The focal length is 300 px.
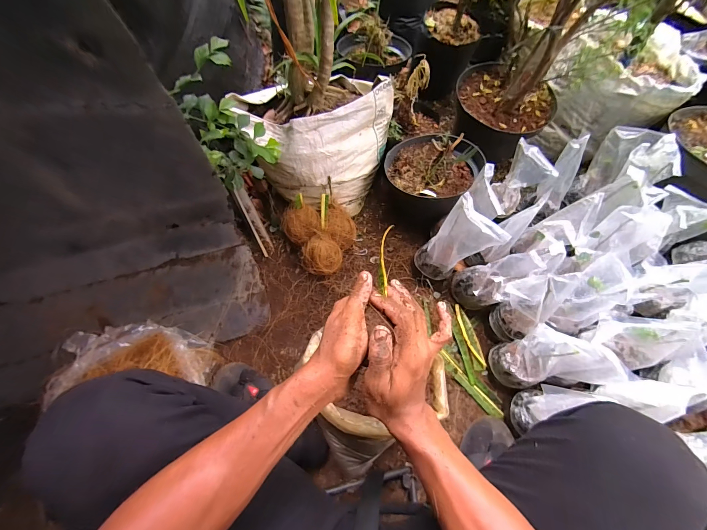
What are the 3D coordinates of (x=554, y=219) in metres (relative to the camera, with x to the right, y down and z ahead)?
(0.433, -0.097, 0.644)

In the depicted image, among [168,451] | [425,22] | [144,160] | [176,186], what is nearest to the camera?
[168,451]

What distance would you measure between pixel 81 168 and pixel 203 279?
1.002 feet

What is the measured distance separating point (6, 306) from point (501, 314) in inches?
42.93

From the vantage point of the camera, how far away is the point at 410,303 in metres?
0.32

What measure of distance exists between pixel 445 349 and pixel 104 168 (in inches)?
30.36

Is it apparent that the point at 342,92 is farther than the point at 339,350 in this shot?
Yes

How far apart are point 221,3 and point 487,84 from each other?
0.81 m

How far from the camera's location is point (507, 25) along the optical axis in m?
0.80

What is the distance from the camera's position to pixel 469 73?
2.980 feet

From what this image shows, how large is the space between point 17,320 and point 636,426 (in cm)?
108.3

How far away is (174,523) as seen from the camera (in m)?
0.23

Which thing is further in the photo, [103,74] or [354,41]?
[354,41]

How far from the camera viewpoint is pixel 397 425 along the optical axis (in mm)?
303

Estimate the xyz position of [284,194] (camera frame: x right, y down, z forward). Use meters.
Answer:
(-0.188, -0.192, 0.819)

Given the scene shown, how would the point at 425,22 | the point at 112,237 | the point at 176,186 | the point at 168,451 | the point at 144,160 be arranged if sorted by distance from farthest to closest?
the point at 425,22 > the point at 112,237 > the point at 176,186 > the point at 144,160 > the point at 168,451

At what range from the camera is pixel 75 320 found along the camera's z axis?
0.70m

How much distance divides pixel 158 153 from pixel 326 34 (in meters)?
0.38

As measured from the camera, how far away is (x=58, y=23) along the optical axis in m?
0.35

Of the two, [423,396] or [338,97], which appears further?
[338,97]

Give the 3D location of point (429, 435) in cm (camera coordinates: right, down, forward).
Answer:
(7.6, 17.1, 29.9)

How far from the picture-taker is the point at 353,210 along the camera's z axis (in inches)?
32.17

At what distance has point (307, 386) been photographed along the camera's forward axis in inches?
10.95
